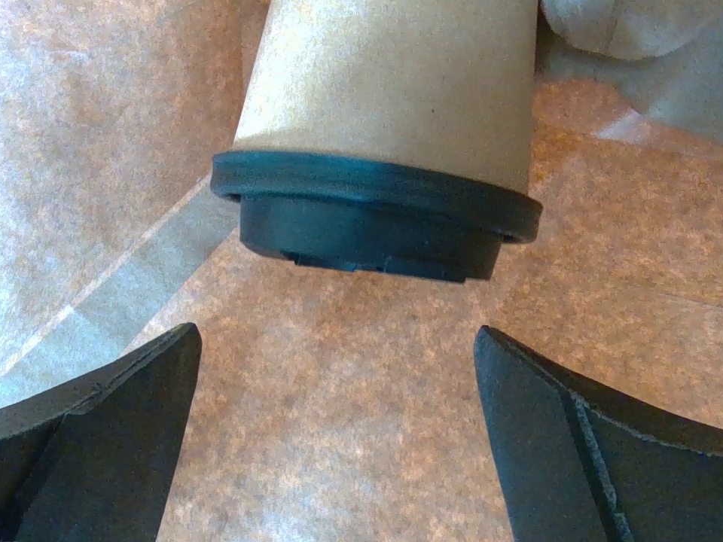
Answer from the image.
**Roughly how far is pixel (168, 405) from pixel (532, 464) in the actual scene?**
About 0.086 metres.

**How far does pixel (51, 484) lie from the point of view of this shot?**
0.070 metres.

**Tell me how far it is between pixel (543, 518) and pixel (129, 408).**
About 0.087 metres apart.

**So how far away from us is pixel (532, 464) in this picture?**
0.106 metres, roughly.

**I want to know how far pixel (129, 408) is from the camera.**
Pixel (129, 408) sits about 0.096 metres away.

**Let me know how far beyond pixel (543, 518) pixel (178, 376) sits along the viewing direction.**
I'd say 0.025 metres.

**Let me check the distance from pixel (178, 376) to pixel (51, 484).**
0.056 metres or so.

